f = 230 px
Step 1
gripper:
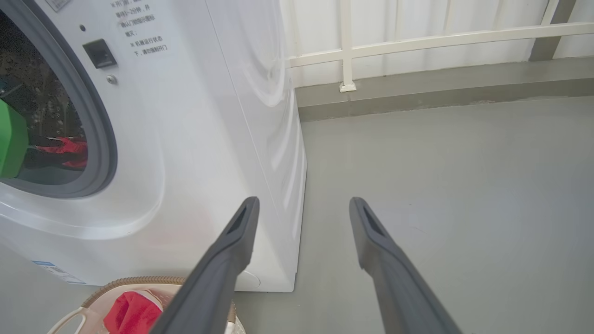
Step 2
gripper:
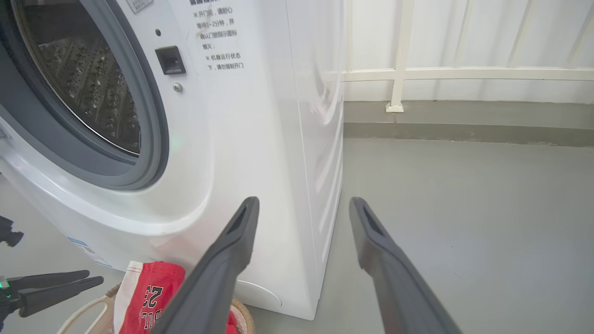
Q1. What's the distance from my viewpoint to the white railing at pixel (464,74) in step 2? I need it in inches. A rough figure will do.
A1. about 30 inches

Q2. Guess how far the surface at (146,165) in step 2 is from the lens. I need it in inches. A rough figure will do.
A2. about 11 inches

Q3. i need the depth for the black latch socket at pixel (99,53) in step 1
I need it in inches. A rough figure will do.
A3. about 7 inches

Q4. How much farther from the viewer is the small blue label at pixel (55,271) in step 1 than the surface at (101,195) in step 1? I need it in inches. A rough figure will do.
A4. about 6 inches

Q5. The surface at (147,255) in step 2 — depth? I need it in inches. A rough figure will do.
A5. about 16 inches

